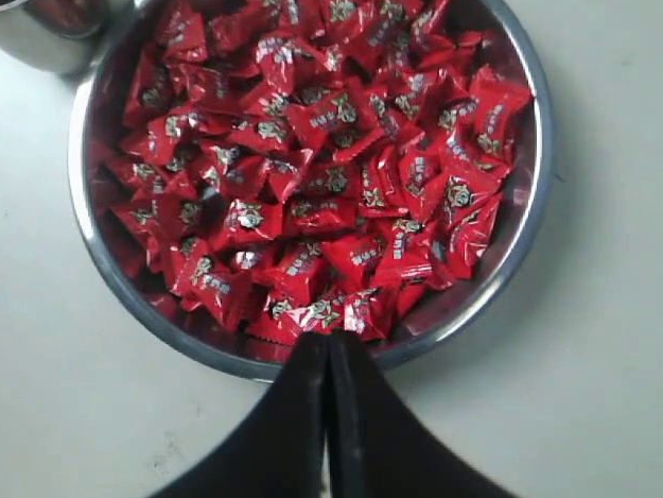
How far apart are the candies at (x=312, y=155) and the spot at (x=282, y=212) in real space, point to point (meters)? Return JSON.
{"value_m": 0.033}
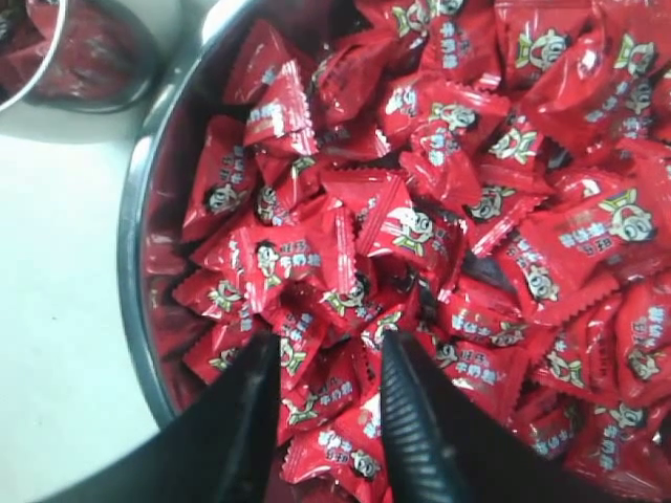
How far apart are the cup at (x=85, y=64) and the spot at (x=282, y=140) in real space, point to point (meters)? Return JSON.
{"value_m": 0.057}
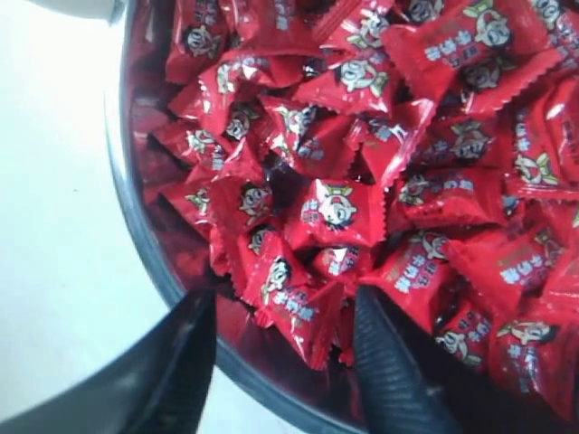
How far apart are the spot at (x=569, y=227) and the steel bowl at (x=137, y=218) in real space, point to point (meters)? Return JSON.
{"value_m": 0.145}
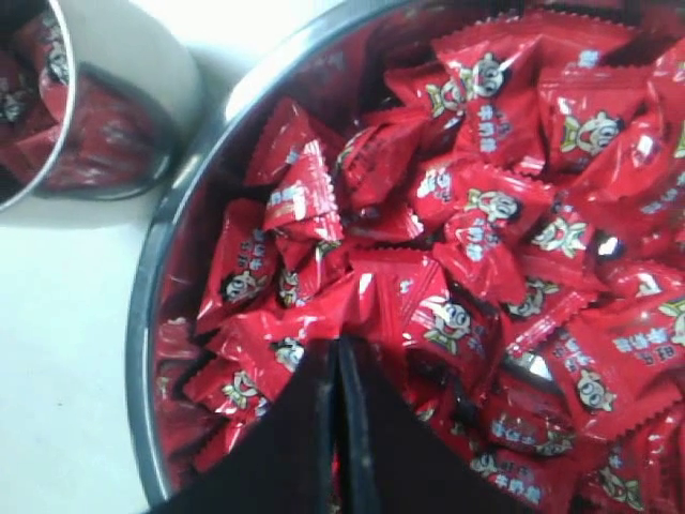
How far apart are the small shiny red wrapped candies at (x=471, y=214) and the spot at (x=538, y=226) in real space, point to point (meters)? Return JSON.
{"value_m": 0.023}
